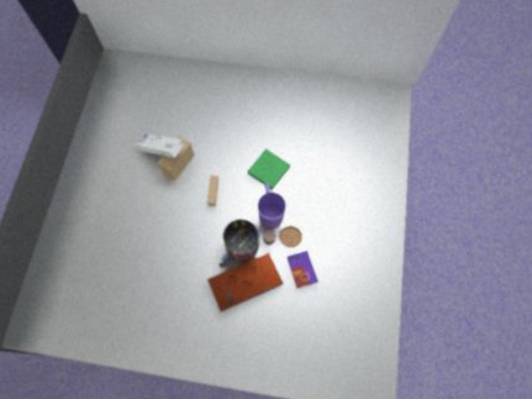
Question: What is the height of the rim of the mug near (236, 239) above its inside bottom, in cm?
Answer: about 7.1cm

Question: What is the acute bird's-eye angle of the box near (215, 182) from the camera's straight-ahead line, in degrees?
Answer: about 3°

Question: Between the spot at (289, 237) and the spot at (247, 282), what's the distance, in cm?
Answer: about 15.6cm

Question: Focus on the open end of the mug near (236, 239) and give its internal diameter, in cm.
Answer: about 8.4cm

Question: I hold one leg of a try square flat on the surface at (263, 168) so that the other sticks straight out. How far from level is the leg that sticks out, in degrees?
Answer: about 90°

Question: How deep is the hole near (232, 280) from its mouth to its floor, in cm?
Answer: about 1.0cm

